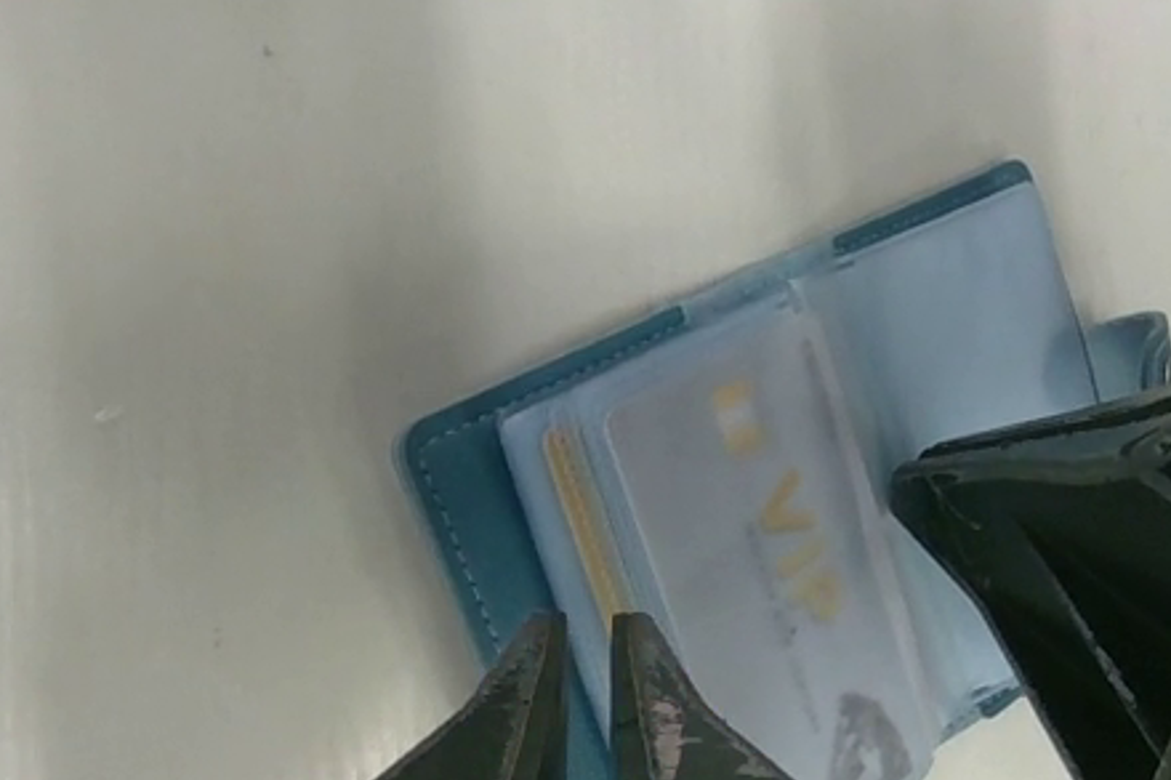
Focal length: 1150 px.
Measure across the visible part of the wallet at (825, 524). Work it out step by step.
True size ≈ 9.7 cm
Endpoints: (713, 284), (932, 754)
Size in the image = √((932 − 713)² + (754 − 284)²) = 519 px
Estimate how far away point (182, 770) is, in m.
0.159
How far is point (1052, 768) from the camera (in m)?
0.254
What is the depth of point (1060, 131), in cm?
25.2
